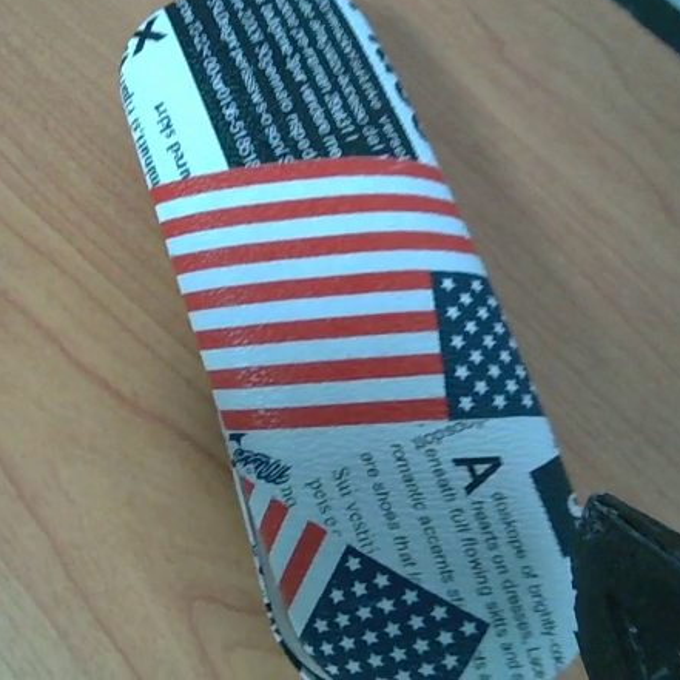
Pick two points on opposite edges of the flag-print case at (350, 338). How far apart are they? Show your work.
Real size ≈ 5.6 cm
Endpoints: (211, 379), (495, 297)
Size in pixels = √((495 - 211)² + (379 - 297)²) = 296 px
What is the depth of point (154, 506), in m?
0.139
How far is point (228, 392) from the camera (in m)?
0.114
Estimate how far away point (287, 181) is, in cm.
11.7
